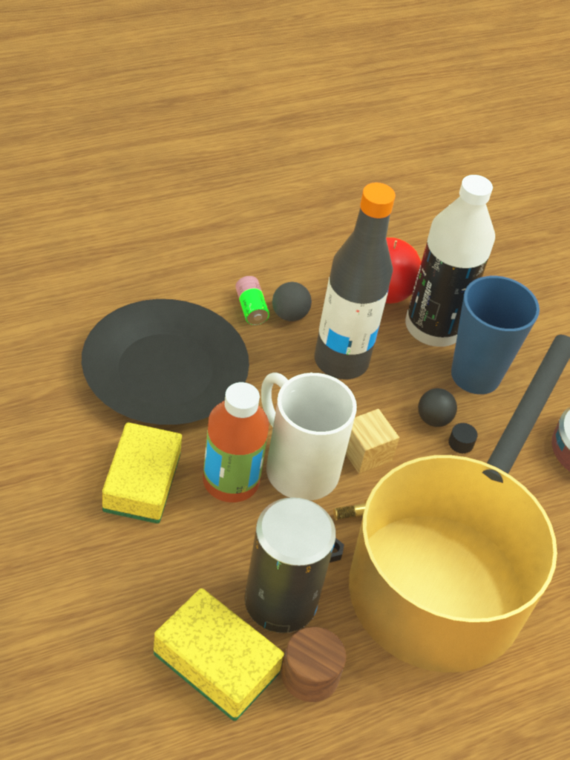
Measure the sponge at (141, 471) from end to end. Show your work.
Physical span: about 8.9 cm
Opposite edges: (128, 516), (154, 428)
Span in pixels = sqrt((154 - 128)^2 + (516 - 428)^2) = 92 px
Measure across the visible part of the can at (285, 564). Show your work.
Physical span: about 6.3 cm
Opposite edges: (251, 556), (325, 574)
Span in pixels = sqrt((325 - 251)^2 + (574 - 556)^2) = 76 px
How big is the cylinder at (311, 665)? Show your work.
Physical span: about 6.2 cm
Opposite edges: (301, 699), (324, 628)
Span in pixels = sqrt((324 - 301)^2 + (699 - 628)^2) = 75 px
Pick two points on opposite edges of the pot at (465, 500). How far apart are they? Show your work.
Physical span: about 15.3 cm
Opposite edges: (370, 494), (540, 505)
Span in pixels = sqrt((540 - 370)^2 + (505 - 494)^2) = 170 px
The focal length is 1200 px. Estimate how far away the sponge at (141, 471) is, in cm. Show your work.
Distance = focal length * physical span / span in pixels = 1200 * 8.9 / 92 = 116.1 cm
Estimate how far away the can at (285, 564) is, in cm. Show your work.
Distance = focal length * physical span / span in pixels = 1200 * 6.3 / 76 = 99.5 cm
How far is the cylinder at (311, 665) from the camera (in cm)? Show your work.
Distance = focal length * physical span / span in pixels = 1200 * 6.2 / 75 = 99.2 cm
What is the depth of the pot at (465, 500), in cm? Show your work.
Distance = focal length * physical span / span in pixels = 1200 * 15.3 / 170 = 108.0 cm
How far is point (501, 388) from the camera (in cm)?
127.8
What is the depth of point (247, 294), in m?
1.293
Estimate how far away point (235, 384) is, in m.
1.073
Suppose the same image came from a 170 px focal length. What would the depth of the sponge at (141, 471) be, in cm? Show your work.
Distance = focal length * physical span / span in pixels = 170 * 8.9 / 92 = 16.4 cm
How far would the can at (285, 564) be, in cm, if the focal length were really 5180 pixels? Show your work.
Distance = focal length * physical span / span in pixels = 5180 * 6.3 / 76 = 429.4 cm
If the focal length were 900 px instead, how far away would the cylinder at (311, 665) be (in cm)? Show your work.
Distance = focal length * physical span / span in pixels = 900 * 6.2 / 75 = 74.4 cm
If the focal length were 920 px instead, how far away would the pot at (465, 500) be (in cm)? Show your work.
Distance = focal length * physical span / span in pixels = 920 * 15.3 / 170 = 82.8 cm
